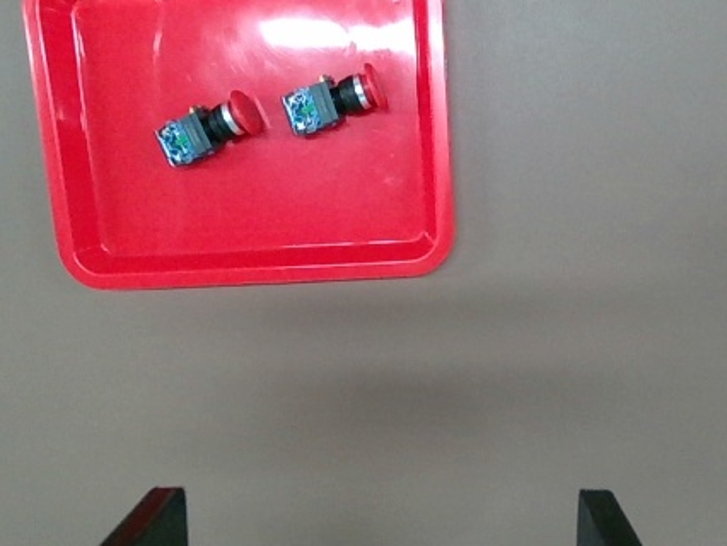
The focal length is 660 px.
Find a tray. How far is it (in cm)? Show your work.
Pixel: (243, 260)
Endpoints: (39, 129), (448, 106)
Size in pixels = √((448 − 39)² + (129 − 106)²) = 410 px
Real size ≈ 33.5 cm
Depth = focal length × real size / size in pixels = 660 × 33.5 / 410 = 53.9 cm
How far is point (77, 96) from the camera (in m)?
0.555
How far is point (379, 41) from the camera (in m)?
0.548
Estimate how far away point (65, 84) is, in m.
0.545
